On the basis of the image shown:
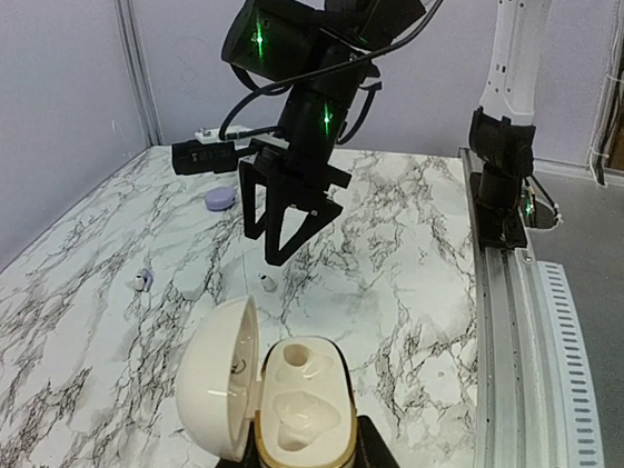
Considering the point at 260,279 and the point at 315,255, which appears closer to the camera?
the point at 260,279

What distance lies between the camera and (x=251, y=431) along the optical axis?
7.8 cm

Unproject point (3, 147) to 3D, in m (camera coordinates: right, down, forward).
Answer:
(-0.538, -0.154, 0.492)

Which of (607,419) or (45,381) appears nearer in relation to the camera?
(607,419)

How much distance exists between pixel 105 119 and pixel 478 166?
78.2 cm

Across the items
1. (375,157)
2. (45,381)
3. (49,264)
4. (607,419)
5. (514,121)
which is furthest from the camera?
(375,157)

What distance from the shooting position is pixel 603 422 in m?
0.245

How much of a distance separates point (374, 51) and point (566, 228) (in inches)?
15.91

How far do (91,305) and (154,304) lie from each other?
0.094 metres

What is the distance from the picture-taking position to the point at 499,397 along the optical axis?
0.288 m

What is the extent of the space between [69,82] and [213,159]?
57.4 centimetres

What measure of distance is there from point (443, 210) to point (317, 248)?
19.7 cm

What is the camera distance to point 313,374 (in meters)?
0.091

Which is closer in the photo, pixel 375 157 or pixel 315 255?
pixel 315 255

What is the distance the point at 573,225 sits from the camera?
18.93 inches

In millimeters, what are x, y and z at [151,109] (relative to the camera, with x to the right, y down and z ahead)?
(-398, -311, 844)

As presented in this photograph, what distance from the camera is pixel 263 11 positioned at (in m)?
0.256

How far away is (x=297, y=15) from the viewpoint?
0.268 metres

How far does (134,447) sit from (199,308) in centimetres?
17.5

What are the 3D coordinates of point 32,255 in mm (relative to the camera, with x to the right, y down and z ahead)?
(-473, 35, 515)

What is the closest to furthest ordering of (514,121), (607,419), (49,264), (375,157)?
(607,419)
(514,121)
(49,264)
(375,157)

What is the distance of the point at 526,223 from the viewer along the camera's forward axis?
1.599 ft

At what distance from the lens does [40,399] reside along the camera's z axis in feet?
0.988
